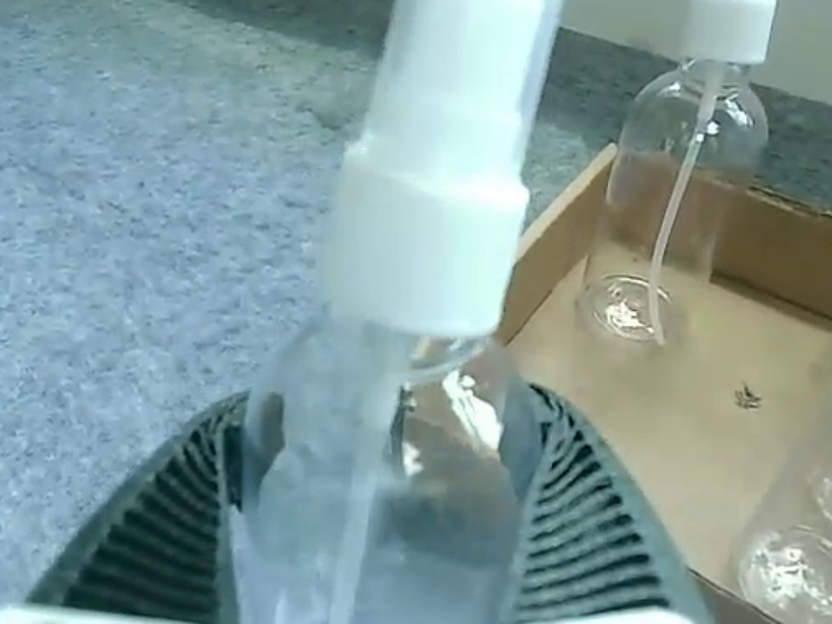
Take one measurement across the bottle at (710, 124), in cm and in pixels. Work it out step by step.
True size ≈ 4.0 cm
Edges: (637, 97), (764, 144)
Apparent size = √((764 - 637)² + (144 - 97)²) = 135 px
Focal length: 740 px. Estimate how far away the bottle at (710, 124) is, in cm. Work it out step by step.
Depth = focal length · true size / apparent size = 740 · 4.0 / 135 = 21.9 cm
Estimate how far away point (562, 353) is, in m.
0.263
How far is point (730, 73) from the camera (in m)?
0.209
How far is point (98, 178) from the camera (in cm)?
33.8
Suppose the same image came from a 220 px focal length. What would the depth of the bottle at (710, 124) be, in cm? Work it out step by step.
Depth = focal length · true size / apparent size = 220 · 4.0 / 135 = 6.5 cm
